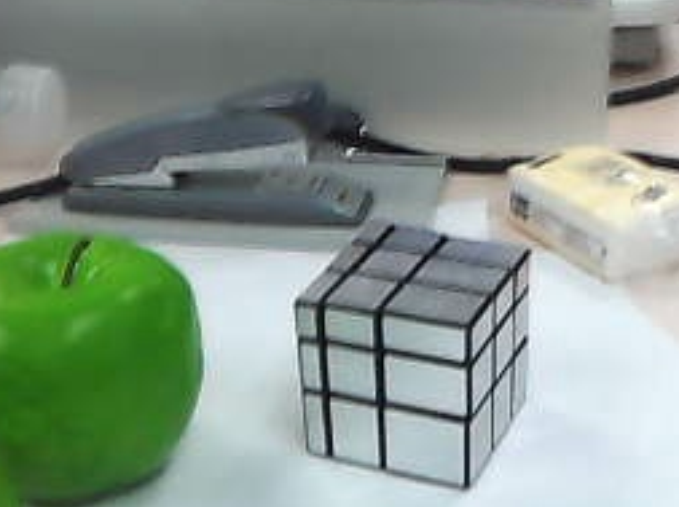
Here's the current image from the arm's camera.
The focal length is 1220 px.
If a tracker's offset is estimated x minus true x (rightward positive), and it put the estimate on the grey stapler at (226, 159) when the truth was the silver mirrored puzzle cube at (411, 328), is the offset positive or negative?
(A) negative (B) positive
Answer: A
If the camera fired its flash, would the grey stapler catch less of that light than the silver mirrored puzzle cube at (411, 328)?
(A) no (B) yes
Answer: B
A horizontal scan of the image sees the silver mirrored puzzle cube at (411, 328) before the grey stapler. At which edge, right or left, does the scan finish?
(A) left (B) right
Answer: A
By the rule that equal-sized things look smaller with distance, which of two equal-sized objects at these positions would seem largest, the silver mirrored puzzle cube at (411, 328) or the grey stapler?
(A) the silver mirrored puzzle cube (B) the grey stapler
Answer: A
